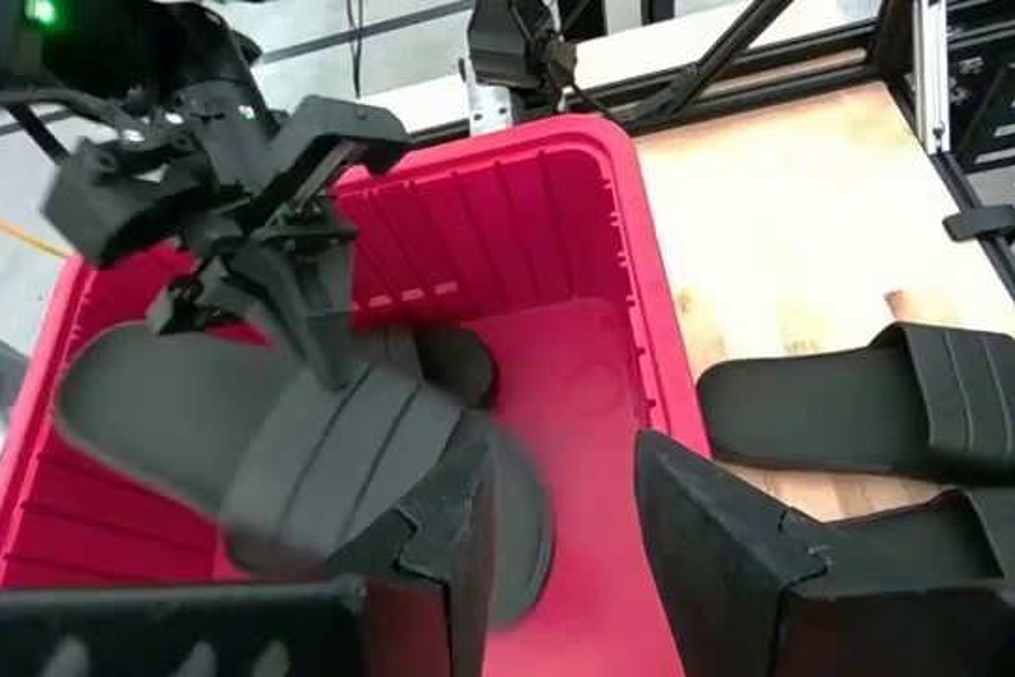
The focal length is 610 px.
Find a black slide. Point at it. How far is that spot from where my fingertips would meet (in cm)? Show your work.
Where the fingertips would meet: at (567, 452), depth ≈ 11.0 cm
Black slide: at (946, 405), depth ≈ 41.4 cm
Forward = object depth - fingertip depth = 41.4 - 11.0 = 30.4 cm
Right of the fingertips ≈ 28.9 cm
Down from the fingertips ≈ 2.2 cm
Straight-line distance = √(forward² + right² + down²) = √(30.4² + 28.9² + 2.2²) = 42.0 cm
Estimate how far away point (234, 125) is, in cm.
28.6
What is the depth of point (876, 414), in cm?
45.6
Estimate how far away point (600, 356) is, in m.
0.561
